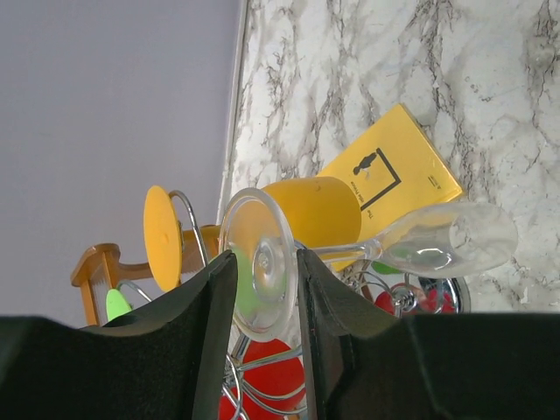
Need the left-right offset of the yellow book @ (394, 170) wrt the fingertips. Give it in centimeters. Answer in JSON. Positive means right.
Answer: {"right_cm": 15.9}
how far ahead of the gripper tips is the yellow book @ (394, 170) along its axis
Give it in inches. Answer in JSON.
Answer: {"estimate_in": 10.2}
